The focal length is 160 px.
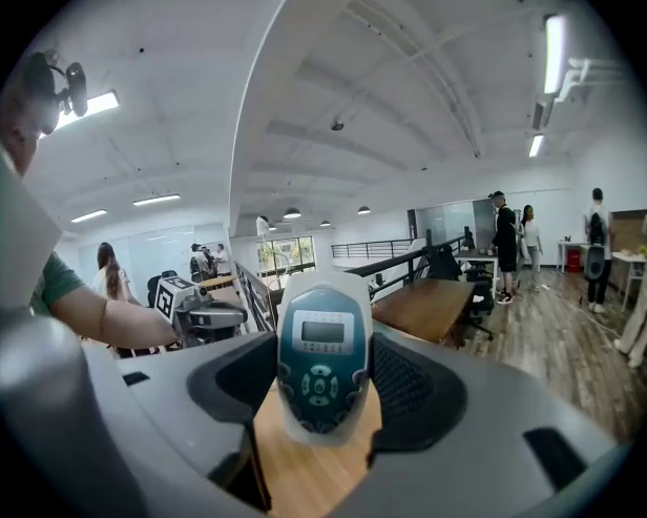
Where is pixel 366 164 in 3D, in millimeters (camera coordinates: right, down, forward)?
(1363, -3050, 4570)

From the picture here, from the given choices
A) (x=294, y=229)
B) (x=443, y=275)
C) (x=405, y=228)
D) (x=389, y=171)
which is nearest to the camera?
(x=443, y=275)

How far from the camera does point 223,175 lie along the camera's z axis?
12.781 ft

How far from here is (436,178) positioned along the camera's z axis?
14.764 ft

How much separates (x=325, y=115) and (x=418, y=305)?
3419 mm

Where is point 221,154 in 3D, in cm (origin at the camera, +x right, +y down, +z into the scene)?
(-244.3, -247.5, 299.5)

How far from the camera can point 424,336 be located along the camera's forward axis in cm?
66.1

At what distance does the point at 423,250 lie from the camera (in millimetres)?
1763

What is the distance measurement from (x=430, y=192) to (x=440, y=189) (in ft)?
1.342

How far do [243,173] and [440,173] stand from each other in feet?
19.685

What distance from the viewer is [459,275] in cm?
201.8

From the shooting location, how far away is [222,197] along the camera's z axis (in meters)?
4.295

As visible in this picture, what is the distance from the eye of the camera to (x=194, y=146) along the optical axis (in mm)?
2403

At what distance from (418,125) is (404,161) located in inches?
74.30

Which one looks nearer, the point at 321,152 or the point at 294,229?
the point at 321,152

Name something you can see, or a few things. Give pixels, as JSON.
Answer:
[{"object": "remote", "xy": [322, 354]}]

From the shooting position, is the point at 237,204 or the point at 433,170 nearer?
the point at 237,204

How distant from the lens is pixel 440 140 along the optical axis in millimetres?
2937
